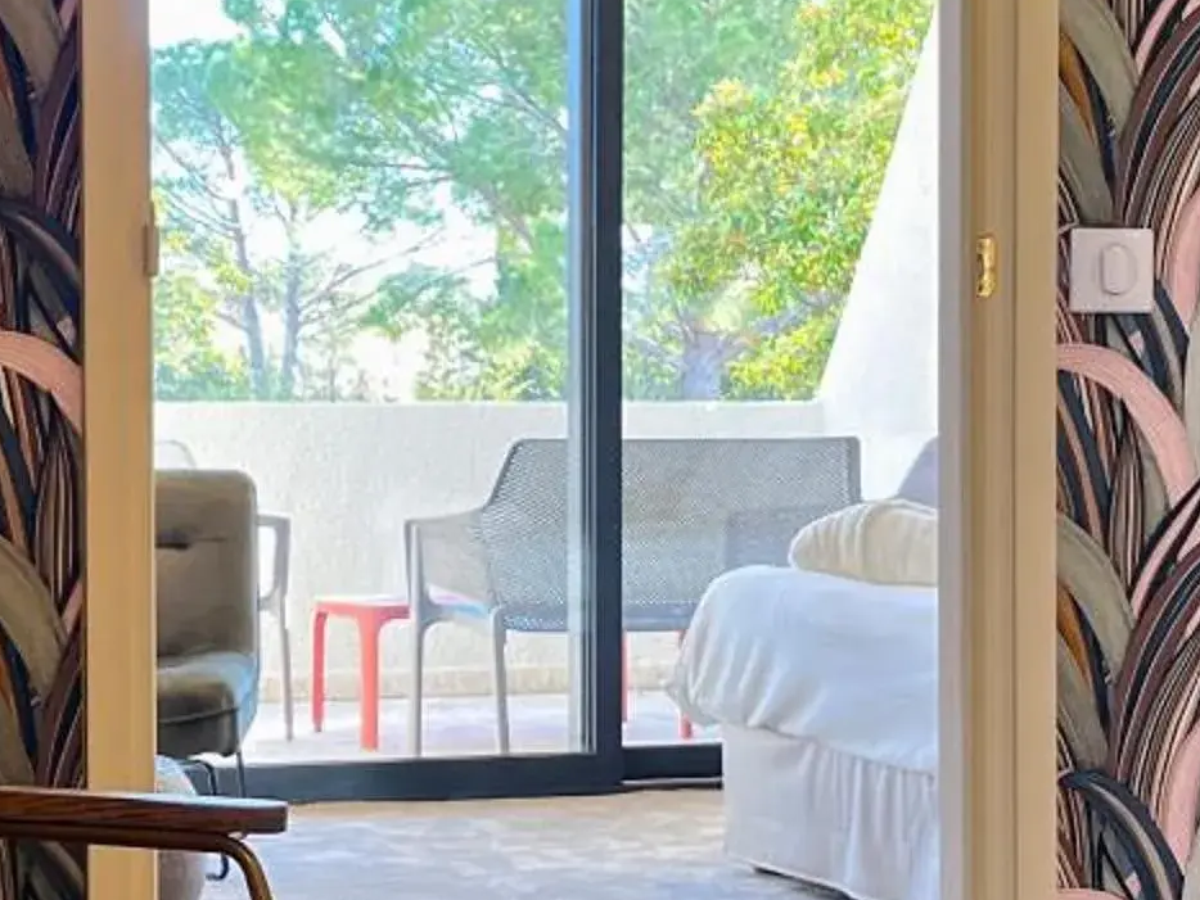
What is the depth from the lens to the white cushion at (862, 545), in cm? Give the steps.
Edges: (794, 537), (938, 547)
Real size across the line of sight ≈ 29.5 cm
Size in pixels = sqrt((938 - 794)^2 + (547 - 537)^2) = 144 px
Focal length ≈ 2870 px
Depth = focal length * real size / size in pixels = 2870 * 29.5 / 144 = 588.0 cm
